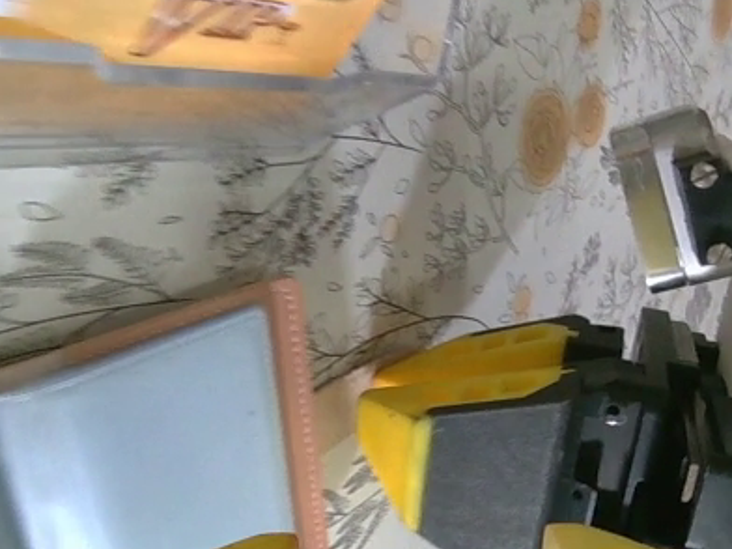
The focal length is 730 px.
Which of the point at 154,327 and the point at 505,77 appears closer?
the point at 154,327

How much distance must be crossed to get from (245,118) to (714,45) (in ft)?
1.16

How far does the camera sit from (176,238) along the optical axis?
169mm

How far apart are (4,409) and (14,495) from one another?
0.02m

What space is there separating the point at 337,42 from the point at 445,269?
11.1 centimetres

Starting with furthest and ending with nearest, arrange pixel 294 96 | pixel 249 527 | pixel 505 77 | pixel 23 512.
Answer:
pixel 505 77
pixel 249 527
pixel 294 96
pixel 23 512

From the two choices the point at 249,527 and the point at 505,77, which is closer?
the point at 249,527

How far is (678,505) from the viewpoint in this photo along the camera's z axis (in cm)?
16.2

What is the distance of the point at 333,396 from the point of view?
21.8 cm

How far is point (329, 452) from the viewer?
22.2cm

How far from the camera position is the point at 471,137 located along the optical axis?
250 millimetres

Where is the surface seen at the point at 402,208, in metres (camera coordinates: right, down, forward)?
(0.012, -0.021, 0.228)

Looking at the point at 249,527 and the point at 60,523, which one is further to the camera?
the point at 249,527

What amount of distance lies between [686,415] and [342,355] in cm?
9.8

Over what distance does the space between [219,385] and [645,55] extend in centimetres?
27.8

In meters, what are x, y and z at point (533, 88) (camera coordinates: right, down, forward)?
(0.063, -0.070, 0.274)

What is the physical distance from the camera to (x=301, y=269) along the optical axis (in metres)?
0.20

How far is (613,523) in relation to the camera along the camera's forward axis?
177mm

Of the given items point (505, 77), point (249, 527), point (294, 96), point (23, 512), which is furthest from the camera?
point (505, 77)

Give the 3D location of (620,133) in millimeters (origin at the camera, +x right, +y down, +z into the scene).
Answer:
(58, -32, 164)

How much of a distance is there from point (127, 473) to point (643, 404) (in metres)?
0.12

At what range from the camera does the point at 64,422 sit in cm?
14.3

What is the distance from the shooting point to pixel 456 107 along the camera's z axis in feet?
0.79
